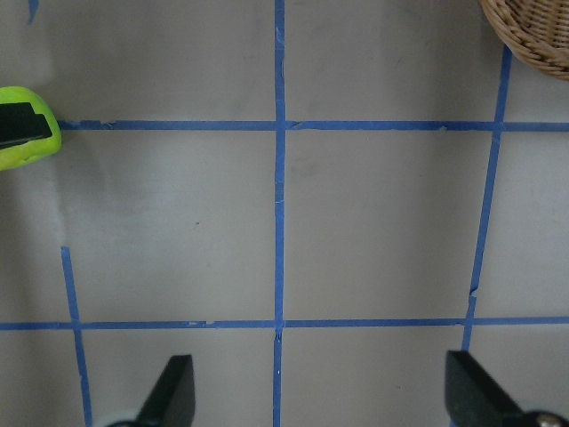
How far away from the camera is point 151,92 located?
1.410ft

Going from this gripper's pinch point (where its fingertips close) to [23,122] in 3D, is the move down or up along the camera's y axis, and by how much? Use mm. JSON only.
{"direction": "up", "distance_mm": 131}

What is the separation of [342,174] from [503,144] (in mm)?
180

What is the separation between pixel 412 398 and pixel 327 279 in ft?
0.687

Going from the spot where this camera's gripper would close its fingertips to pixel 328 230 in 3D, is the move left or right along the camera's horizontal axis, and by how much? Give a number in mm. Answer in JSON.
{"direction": "right", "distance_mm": 37}

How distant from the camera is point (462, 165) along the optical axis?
46.1 centimetres

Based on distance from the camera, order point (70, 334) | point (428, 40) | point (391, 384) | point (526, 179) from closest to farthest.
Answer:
point (428, 40)
point (526, 179)
point (70, 334)
point (391, 384)

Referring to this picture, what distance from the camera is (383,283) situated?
49.8 cm

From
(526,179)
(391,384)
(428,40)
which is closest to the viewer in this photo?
(428,40)

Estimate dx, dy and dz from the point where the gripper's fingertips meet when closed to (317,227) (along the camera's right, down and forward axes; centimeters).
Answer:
(2.4, -4.2, 31.6)

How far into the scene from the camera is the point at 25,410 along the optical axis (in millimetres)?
536

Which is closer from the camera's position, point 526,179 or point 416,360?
point 526,179

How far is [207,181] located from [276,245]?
0.108 m

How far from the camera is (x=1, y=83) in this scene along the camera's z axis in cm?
42.3

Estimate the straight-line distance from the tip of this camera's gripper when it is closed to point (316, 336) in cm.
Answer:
36.9

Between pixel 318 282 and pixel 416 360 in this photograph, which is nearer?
pixel 318 282

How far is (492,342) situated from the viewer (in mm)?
526

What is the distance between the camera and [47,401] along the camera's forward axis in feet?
1.747

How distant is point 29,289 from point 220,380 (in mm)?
256

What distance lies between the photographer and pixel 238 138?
44.5 cm

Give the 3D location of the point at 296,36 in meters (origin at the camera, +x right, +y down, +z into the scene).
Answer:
(0.010, -0.180, 0.419)

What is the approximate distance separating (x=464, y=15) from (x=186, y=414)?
0.443 meters

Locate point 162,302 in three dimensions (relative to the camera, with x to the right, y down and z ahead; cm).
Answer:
(-14.9, 10.7, 49.7)

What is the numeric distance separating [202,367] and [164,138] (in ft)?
0.947

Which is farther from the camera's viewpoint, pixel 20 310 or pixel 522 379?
pixel 522 379

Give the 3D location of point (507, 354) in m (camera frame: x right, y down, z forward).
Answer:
(0.285, 0.182, 0.532)

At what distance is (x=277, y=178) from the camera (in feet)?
1.505
